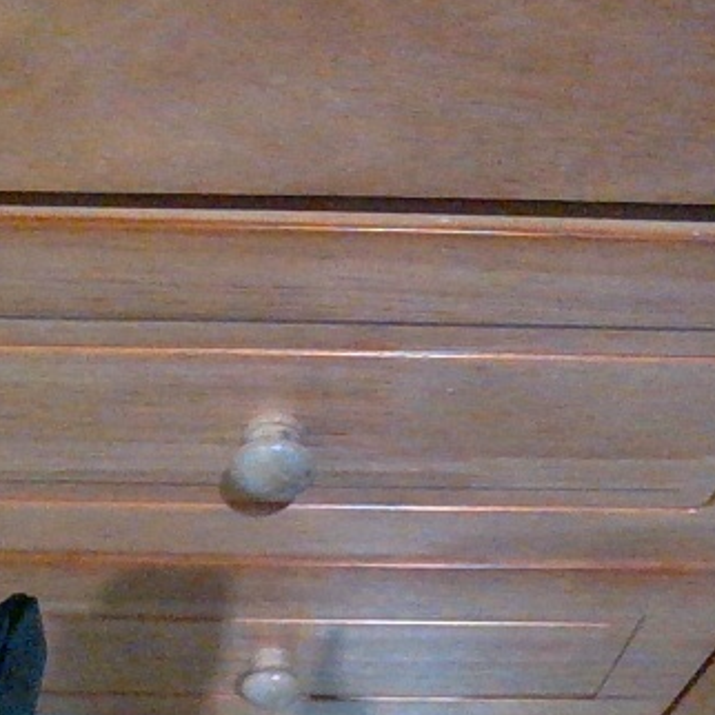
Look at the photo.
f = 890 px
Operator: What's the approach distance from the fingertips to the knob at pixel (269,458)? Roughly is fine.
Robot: Close to 13 centimetres.
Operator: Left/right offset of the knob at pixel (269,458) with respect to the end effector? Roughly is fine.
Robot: For the knob at pixel (269,458): 2 centimetres to the left.
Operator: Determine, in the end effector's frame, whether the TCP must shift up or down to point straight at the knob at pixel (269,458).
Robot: For pointing at the knob at pixel (269,458), the required vertical shift in gripper coordinates is down.
